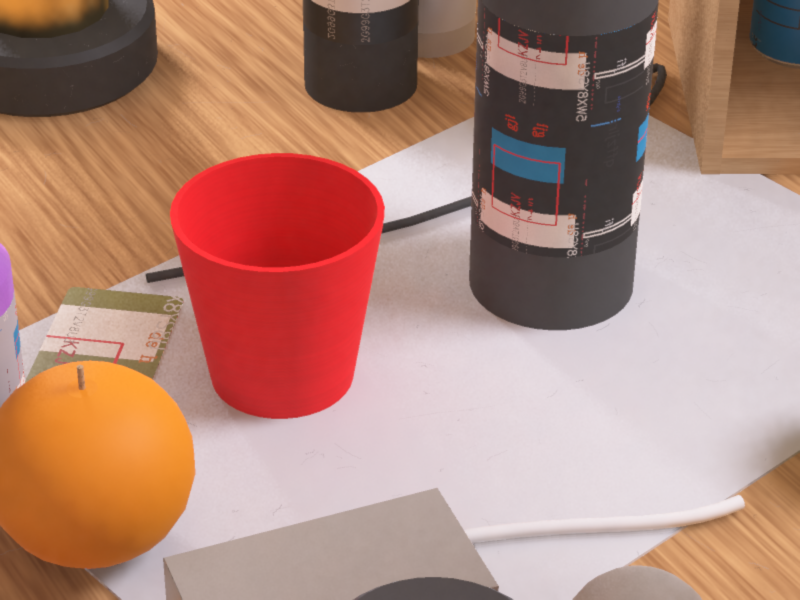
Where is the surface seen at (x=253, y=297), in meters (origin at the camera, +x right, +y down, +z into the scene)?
(-0.059, -0.001, 0.872)

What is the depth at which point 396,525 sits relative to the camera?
80.4 centimetres

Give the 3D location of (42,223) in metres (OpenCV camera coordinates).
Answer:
(-0.172, -0.037, 1.043)

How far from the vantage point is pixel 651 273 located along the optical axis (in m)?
1.011

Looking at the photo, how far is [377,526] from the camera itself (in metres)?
0.803

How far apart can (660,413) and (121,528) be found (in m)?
0.248

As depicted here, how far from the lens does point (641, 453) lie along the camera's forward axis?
2.972 ft

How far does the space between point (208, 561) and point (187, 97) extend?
1.339 feet

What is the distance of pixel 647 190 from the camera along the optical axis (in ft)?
3.506

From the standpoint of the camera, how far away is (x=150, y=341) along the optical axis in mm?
964

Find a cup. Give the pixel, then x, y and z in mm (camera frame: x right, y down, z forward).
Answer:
(283,313), at (-47, 5, 878)

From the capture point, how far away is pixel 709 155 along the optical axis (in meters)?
1.074

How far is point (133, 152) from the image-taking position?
3.594 ft

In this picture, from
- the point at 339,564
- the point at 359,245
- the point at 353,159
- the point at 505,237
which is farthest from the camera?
the point at 353,159

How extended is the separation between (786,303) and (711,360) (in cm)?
5.8

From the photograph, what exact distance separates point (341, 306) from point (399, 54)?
0.263 metres

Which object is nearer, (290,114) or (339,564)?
(339,564)

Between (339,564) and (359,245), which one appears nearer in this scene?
(339,564)
